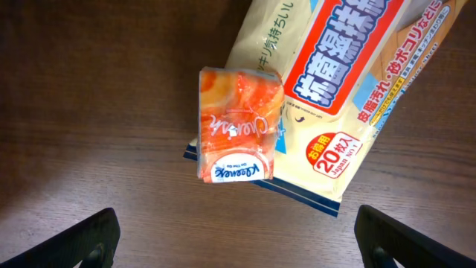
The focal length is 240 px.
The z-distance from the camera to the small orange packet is 6 inches.
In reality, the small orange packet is 2 inches wide.
